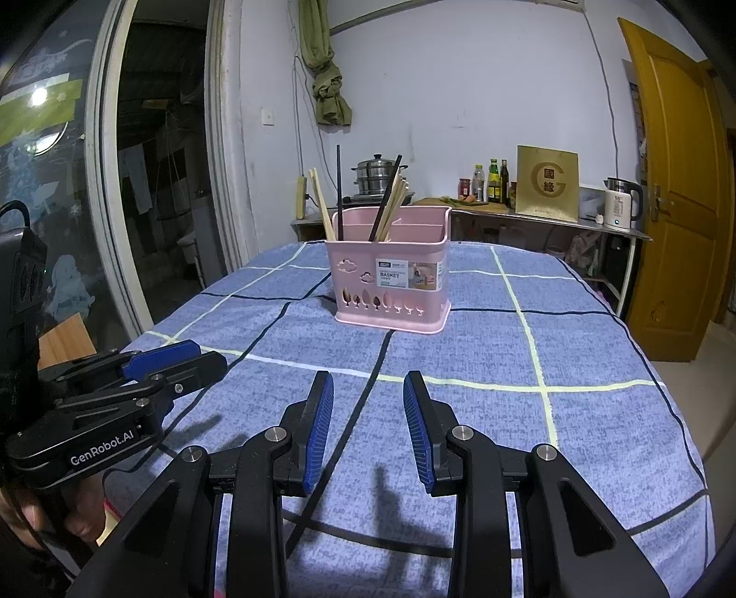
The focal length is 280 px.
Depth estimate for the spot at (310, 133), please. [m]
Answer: about 1.443 m
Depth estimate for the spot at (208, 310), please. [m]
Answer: about 0.452 m
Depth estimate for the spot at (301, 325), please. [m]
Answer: about 0.371 m
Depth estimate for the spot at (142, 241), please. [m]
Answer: about 2.492 m
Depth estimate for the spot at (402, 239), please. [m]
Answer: about 0.347 m
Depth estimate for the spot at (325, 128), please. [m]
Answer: about 1.590 m
